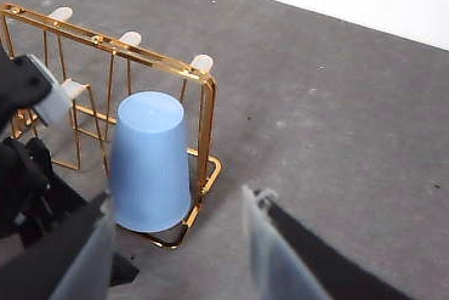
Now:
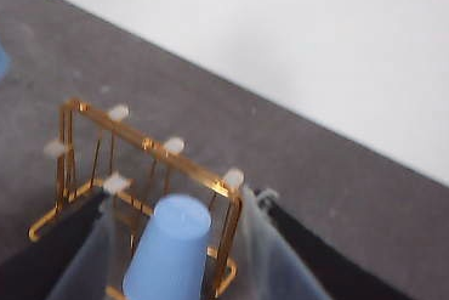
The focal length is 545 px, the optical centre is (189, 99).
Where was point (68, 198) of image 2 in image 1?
[25, 121]
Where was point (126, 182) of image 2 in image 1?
[83, 87]
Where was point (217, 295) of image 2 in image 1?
[205, 191]
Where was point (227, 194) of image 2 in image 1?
[197, 77]
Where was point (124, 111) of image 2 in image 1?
[67, 12]
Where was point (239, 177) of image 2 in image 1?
[209, 61]
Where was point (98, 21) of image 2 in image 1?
out of view
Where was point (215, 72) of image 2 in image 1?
out of view
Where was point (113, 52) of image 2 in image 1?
out of view
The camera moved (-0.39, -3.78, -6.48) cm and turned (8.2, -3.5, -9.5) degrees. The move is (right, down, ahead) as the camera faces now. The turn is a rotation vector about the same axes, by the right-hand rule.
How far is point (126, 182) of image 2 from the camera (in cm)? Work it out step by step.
Same point in image 1: (83, 87)
Lens distortion: small
Without the rotation = (83, 87) rotated by (-8.2, 3.5, 9.5) degrees = (114, 150)
Disparity in y = 150 - 182 = -32 px
Pixels from centre = 150 - 99 = 51 px
Depth = (focal length * move down - pixels from centre * move ahead) / disparity = (545 * (-3.78) - 51 * (-6.48)) / (-32) = (-2060.1 - (-330.48)) / (-32) = -1729.62 / (-32) = 54.1 cm
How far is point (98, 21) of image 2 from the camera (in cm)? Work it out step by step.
Same point in image 1: out of view, so can't triangulate
Depth: about 110.4 cm
